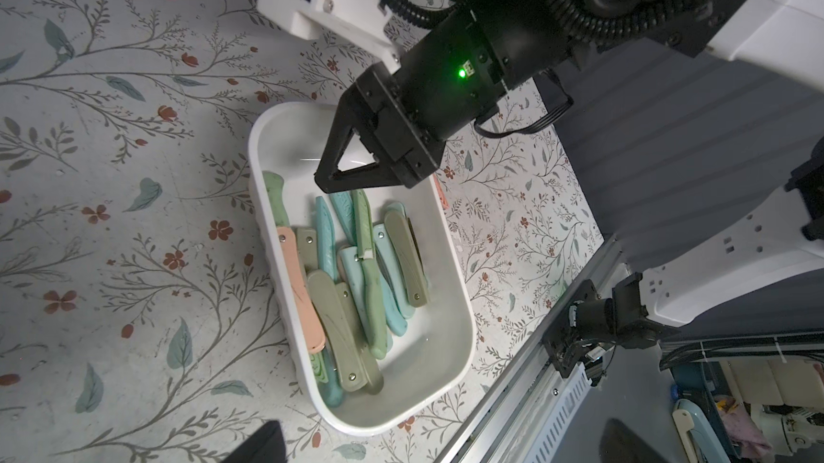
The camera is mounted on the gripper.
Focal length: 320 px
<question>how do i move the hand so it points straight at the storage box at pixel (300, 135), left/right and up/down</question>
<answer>Left 11.6cm, up 4.9cm</answer>
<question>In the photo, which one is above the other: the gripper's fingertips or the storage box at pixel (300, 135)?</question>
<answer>The storage box at pixel (300, 135)</answer>
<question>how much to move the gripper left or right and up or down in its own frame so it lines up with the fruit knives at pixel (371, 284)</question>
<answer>Left 6.4cm, down 7.2cm</answer>
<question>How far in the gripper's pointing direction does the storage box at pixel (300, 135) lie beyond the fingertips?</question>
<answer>21.9cm</answer>
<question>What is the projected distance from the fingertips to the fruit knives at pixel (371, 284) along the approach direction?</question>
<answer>19.4cm</answer>
